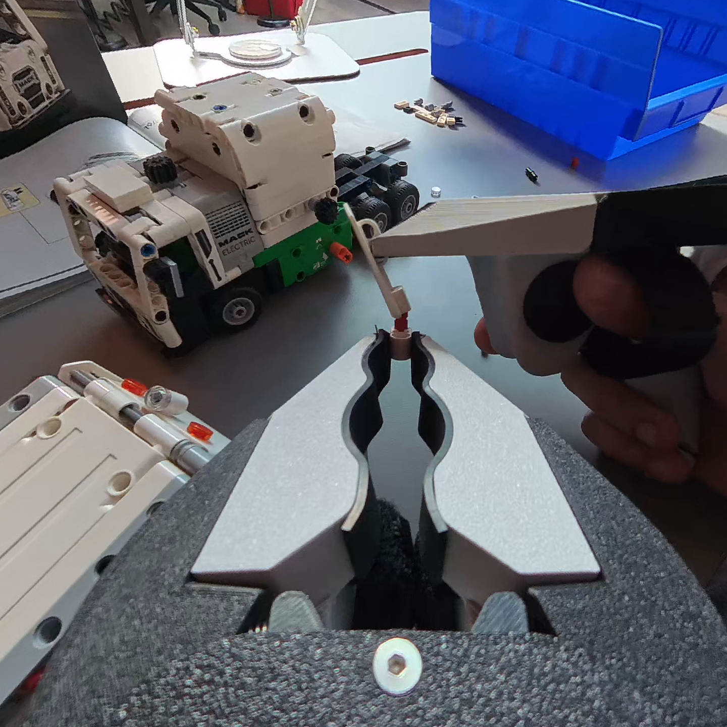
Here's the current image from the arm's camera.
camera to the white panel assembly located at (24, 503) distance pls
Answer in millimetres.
120 mm
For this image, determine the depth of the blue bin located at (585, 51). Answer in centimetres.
34.6 cm
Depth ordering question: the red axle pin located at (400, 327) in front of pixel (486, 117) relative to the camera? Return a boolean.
True
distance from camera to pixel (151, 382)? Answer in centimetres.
22.3 cm
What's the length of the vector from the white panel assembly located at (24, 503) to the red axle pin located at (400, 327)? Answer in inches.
4.6 in
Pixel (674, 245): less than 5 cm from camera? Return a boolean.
False
